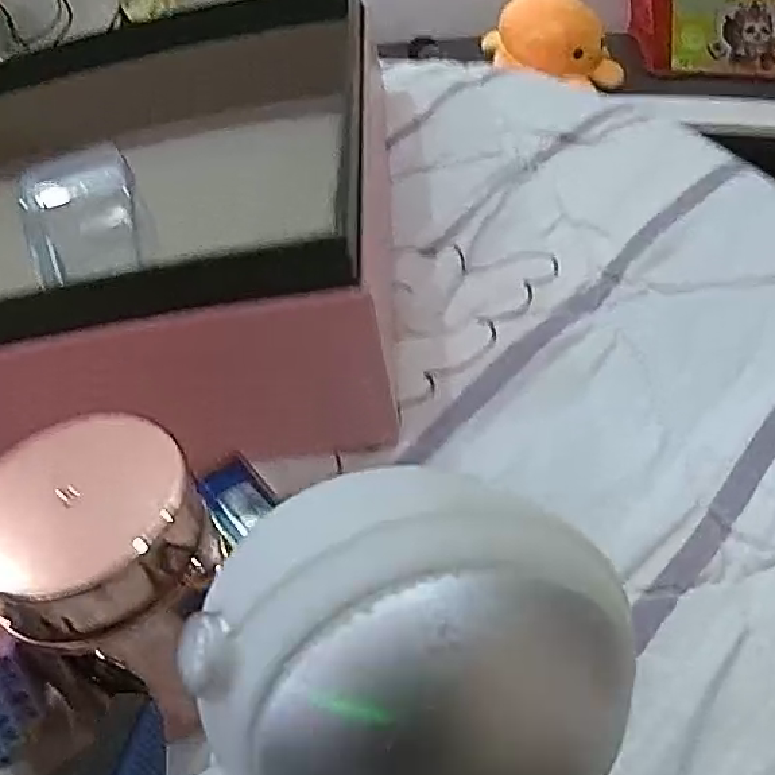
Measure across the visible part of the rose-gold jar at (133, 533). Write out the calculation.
Real span ≈ 4.0 cm
Edge pixels: (59, 650), (182, 458)
Apparent span = √((182 − 59)² + (650 − 458)²) = 228 px
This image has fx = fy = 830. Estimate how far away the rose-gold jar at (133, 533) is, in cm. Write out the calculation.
Depth = focal length × real span / apparent span = 830 × 4.0 / 228 = 14.6 cm
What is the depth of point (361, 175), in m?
0.195
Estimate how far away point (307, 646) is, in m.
0.074
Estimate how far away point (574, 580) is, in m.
0.077
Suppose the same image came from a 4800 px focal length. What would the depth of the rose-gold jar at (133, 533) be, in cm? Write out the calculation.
Depth = focal length × real span / apparent span = 4800 × 4.0 / 228 = 84.2 cm
